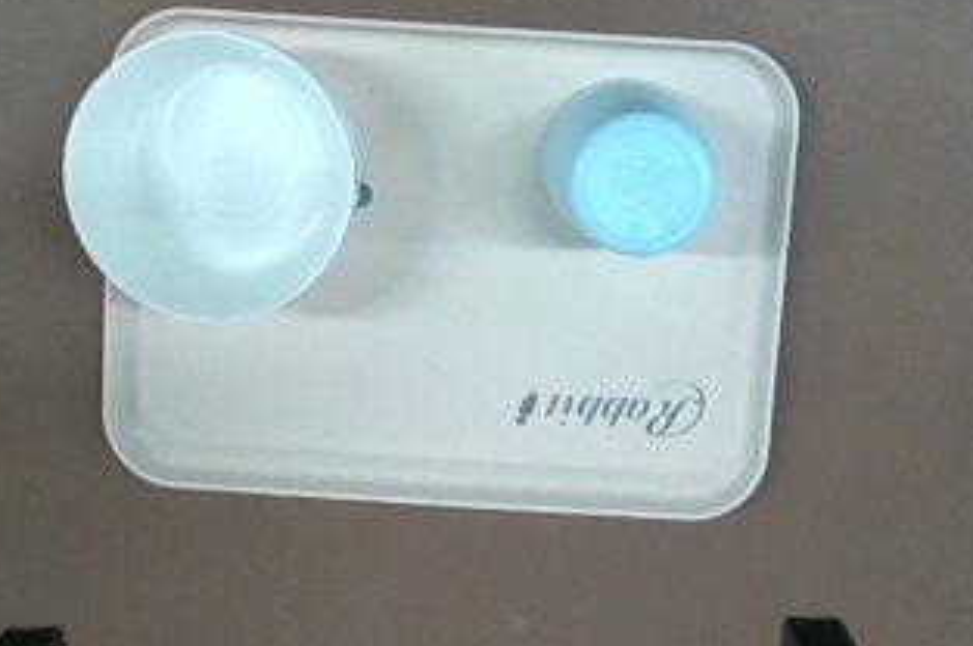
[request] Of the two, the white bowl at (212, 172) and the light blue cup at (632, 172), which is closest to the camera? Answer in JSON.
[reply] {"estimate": "light blue cup"}
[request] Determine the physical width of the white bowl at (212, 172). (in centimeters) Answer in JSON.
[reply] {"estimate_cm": 11.9}
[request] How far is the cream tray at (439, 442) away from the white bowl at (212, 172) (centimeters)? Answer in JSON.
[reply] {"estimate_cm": 16.2}
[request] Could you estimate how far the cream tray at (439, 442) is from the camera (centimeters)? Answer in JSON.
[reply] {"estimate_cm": 56.2}
